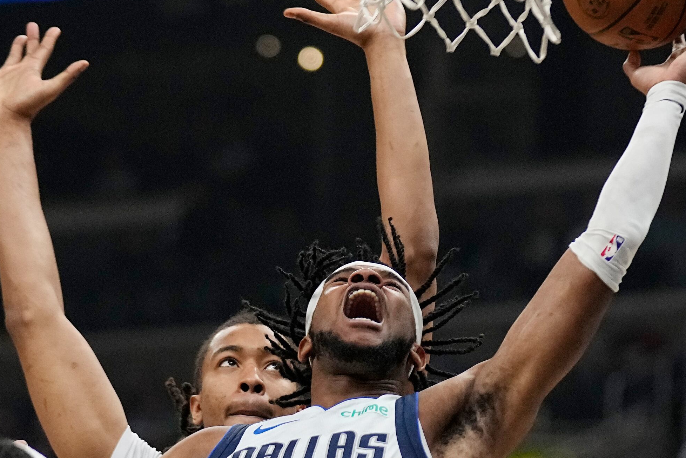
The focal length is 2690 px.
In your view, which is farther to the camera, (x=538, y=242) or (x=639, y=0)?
(x=538, y=242)

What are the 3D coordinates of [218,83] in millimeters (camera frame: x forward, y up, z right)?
(32731, 1766, -1510)

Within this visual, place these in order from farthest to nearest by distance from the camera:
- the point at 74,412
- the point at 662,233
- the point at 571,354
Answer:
1. the point at 662,233
2. the point at 74,412
3. the point at 571,354

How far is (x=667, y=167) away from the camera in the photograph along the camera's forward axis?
18.1ft

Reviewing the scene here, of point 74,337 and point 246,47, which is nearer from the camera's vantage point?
point 74,337

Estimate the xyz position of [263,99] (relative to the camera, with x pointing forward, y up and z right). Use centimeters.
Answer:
(3214, 154, -95)

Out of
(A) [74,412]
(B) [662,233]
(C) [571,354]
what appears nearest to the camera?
(C) [571,354]

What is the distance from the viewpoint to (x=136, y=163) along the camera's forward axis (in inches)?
1269

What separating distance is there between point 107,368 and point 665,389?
6.69 meters

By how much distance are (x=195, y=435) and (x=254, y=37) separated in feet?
75.4

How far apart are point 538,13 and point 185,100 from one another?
26919mm

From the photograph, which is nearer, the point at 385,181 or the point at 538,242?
the point at 385,181

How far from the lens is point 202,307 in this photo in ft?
89.6

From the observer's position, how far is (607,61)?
29689 millimetres

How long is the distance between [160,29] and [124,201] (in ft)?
9.91

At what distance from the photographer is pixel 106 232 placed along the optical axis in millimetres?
30754

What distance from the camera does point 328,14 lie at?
7471 millimetres

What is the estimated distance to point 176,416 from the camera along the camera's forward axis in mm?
8323

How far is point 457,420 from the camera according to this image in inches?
212

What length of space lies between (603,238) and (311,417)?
0.78 metres

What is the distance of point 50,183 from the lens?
31.6 m

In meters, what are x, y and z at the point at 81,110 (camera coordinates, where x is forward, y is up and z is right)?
(33.02, 1.45, -3.20)

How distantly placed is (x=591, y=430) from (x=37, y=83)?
634 inches
